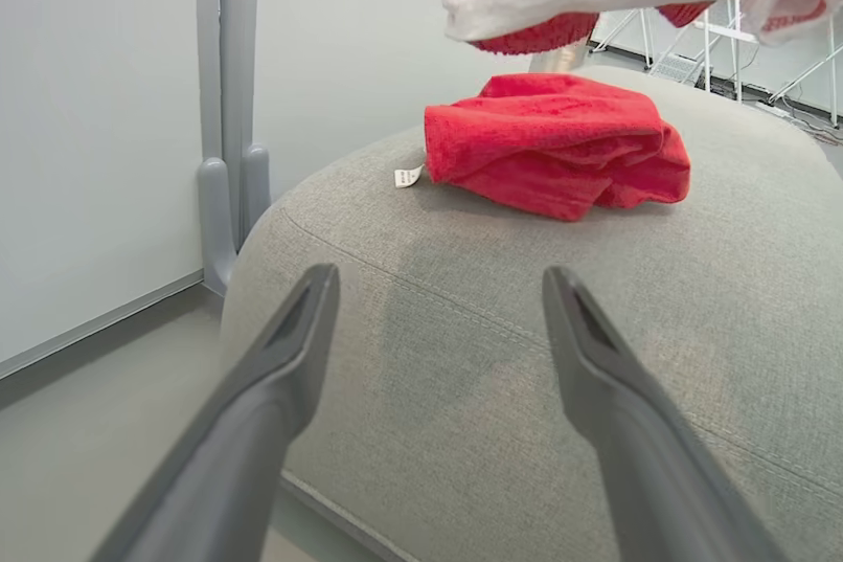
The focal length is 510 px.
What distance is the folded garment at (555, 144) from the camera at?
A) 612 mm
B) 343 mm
B) 343 mm
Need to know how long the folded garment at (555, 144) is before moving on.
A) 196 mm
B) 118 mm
A) 196 mm
